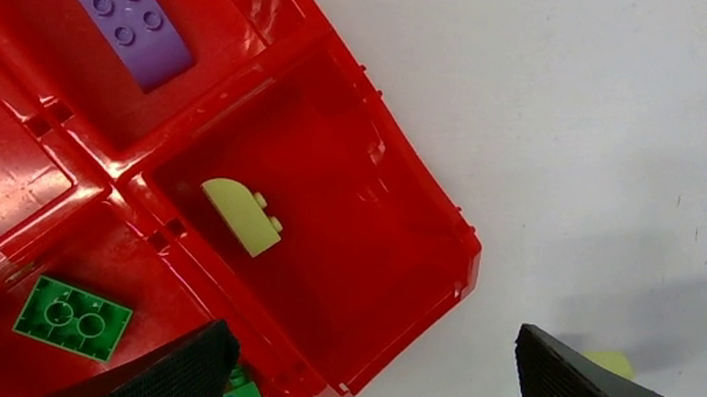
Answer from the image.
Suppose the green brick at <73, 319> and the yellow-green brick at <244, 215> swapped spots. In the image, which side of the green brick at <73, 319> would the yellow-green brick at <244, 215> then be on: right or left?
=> left
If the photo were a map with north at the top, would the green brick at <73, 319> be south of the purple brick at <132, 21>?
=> yes
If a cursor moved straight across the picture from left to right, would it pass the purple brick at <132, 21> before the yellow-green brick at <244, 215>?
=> yes
